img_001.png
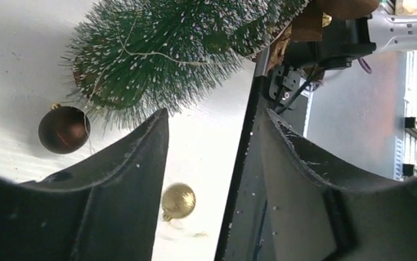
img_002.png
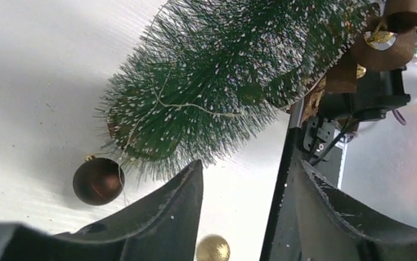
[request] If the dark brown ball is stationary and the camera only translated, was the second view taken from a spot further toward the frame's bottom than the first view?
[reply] no
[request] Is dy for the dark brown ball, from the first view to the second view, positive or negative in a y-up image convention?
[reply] negative
